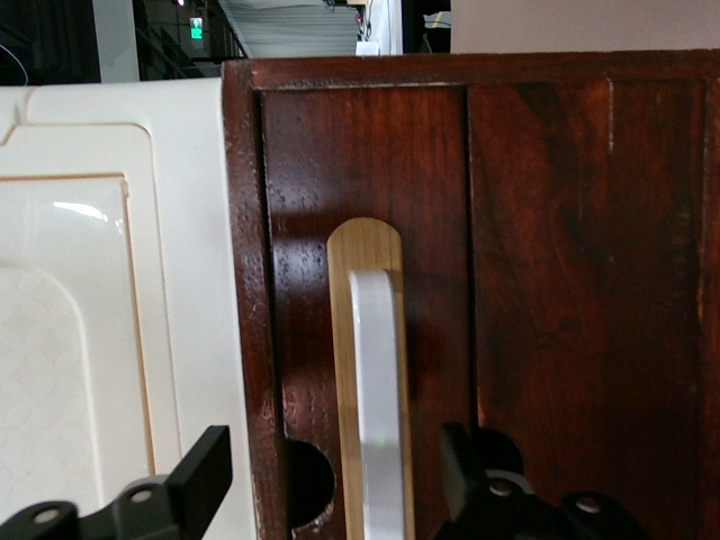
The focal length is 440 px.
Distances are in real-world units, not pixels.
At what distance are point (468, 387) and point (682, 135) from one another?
132mm

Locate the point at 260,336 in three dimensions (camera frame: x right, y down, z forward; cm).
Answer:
(-4.1, 2.4, 17.6)

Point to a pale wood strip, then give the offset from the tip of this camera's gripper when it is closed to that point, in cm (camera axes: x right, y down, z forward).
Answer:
[363,243], offset (1.2, -6.5, 0.6)

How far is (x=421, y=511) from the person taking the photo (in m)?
0.187

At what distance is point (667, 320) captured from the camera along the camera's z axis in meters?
0.181

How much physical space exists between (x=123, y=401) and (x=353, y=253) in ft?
0.371

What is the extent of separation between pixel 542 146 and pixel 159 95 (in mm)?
150

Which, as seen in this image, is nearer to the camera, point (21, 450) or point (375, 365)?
point (375, 365)

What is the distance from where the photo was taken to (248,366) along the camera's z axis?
17.7cm

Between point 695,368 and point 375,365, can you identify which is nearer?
point 375,365

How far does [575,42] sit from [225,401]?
30.6cm

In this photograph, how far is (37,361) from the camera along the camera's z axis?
17.6cm

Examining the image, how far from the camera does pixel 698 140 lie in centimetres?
17.2

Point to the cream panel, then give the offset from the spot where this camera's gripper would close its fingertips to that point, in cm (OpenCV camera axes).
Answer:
[101, 281], offset (-9.2, -5.0, 0.9)

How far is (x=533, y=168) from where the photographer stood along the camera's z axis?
17.1 cm

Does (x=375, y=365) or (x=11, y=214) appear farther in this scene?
(x=11, y=214)

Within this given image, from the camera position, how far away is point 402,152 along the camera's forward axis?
0.169 meters

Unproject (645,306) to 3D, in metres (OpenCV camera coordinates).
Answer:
(0.117, 0.013, 0.180)

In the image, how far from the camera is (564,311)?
7.04 inches
